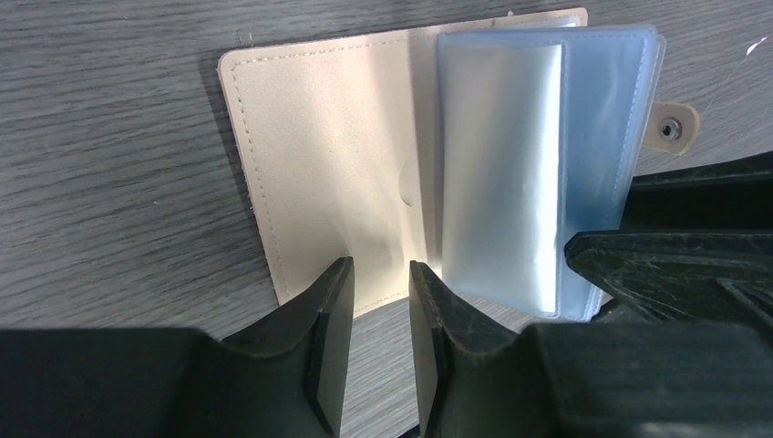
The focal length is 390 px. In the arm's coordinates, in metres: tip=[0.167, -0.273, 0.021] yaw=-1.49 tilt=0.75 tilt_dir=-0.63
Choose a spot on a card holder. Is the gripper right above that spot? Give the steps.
Card holder: at (549, 88)
Going straight down, the gripper lands at: (367, 260)
Error right in the image ≈ 0.043 m
Error up in the image ≈ 0.065 m
Image right, in the arm's axes = (cos(yaw), sin(yaw)) = (cos(-1.49), sin(-1.49)) = (0.081, -0.997)
Image up, in the arm's axes = (-sin(yaw), cos(yaw)) = (0.997, 0.081)
Move = error right · image right + error up · image up = 0.043 · (0.081, -0.997) + 0.065 · (0.997, 0.081) = (0.068, -0.038) m
New position = tip + move = (0.167, -0.273) + (0.068, -0.038) = (0.235, -0.311) m
Length of the move = √(0.068² + (-0.038)²) = 0.078 m
Lined up (within 0.02 m)? 0.078 ≥ 0.02, so no
